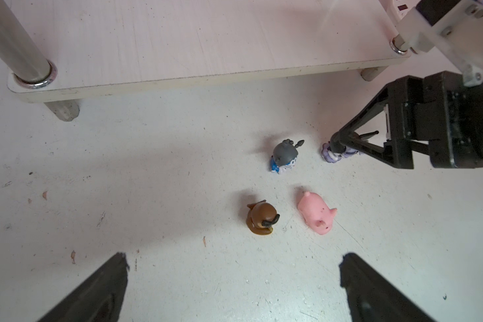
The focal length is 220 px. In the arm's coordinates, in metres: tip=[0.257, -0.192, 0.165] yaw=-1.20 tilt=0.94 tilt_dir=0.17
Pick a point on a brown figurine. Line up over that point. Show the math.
Brown figurine: at (262, 214)
Going straight down, the gripper lands at: (193, 260)
Gap right in the picture ≈ 0.060 m
Gap up in the picture ≈ 0.038 m
Picture right, in the arm's axes = (cos(yaw), sin(yaw)) = (cos(-1.20), sin(-1.20)) = (0.362, -0.932)
Picture up, in the arm's axes = (-sin(yaw), cos(yaw)) = (0.932, 0.362)
Move = gap right × picture right + gap up × picture up = 0.060 × (0.362, -0.932) + 0.038 × (0.932, 0.362) = (0.057, -0.042) m
Target = tip + move = (0.257, -0.192) + (0.057, -0.042) = (0.314, -0.234) m
Distance to move = √(0.057² + (-0.042)²) = 0.071 m
Lined up to begin with (within 0.02 m)? 0.071 ≥ 0.02, so no
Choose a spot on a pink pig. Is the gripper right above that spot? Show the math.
Pink pig: at (315, 210)
Going straight down, the gripper lands at: (193, 260)
Gap right in the picture ≈ 0.132 m
Gap up in the picture ≈ 0.047 m
Picture right, in the arm's axes = (cos(yaw), sin(yaw)) = (cos(-1.20), sin(-1.20)) = (0.362, -0.932)
Picture up, in the arm's axes = (-sin(yaw), cos(yaw)) = (0.932, 0.362)
Move = gap right × picture right + gap up × picture up = 0.132 × (0.362, -0.932) + 0.047 × (0.932, 0.362) = (0.092, -0.106) m
Target = tip + move = (0.257, -0.192) + (0.092, -0.106) = (0.349, -0.298) m
Distance to move = √(0.092² + (-0.106)²) = 0.140 m
Lined up (within 0.02 m)? 0.140 ≥ 0.02, so no
